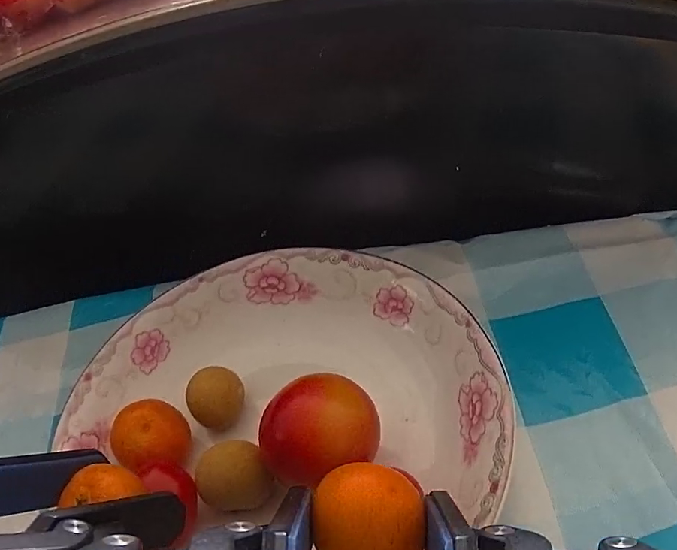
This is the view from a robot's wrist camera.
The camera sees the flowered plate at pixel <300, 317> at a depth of 254mm.
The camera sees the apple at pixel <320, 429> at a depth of 177mm.
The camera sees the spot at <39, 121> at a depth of 250mm.
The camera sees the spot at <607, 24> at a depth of 200mm.
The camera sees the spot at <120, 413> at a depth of 212mm.
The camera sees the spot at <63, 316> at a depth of 310mm.
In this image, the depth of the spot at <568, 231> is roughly 276mm.
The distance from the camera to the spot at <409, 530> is 121mm.
